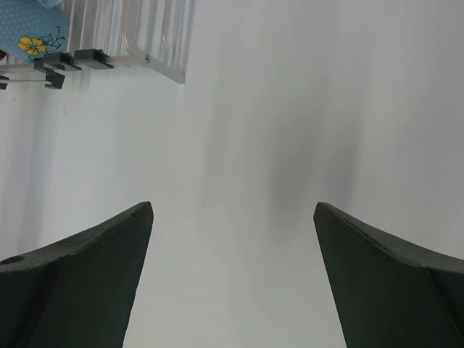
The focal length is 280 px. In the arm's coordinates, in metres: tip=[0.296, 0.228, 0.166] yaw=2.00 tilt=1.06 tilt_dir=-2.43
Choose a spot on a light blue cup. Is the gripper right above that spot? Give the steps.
Light blue cup: at (34, 27)
Where the gripper would land: (299, 206)
Offset right in the image ≈ -0.297 m
Offset up in the image ≈ 0.221 m
Image right, in the arm's axes = (cos(yaw), sin(yaw)) = (cos(2.00), sin(2.00)) = (-0.416, 0.909)
Image up, in the arm's axes = (-sin(yaw), cos(yaw)) = (-0.909, -0.416)
Move = offset right × image right + offset up × image up = -0.297 × (-0.416, 0.909) + 0.221 × (-0.909, -0.416) = (-0.077, -0.362) m
Goal = tip + move = (0.296, 0.228) + (-0.077, -0.362) = (0.219, -0.134) m
Distance to move = √((-0.077)² + (-0.362)²) = 0.370 m
Lined up (within 0.02 m)? 0.370 ≥ 0.02, so no
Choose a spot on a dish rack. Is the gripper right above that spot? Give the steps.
Dish rack: at (113, 32)
Where the gripper would land: (299, 206)
Offset right in the image ≈ -0.249 m
Offset up in the image ≈ 0.242 m
Image right, in the arm's axes = (cos(yaw), sin(yaw)) = (cos(2.00), sin(2.00)) = (-0.416, 0.909)
Image up, in the arm's axes = (-sin(yaw), cos(yaw)) = (-0.909, -0.416)
Move = offset right × image right + offset up × image up = -0.249 × (-0.416, 0.909) + 0.242 × (-0.909, -0.416) = (-0.116, -0.327) m
Goal = tip + move = (0.296, 0.228) + (-0.116, -0.327) = (0.180, -0.099) m
Distance to move = √((-0.116)² + (-0.327)²) = 0.347 m
Lined up (within 0.02 m)? 0.347 ≥ 0.02, so no
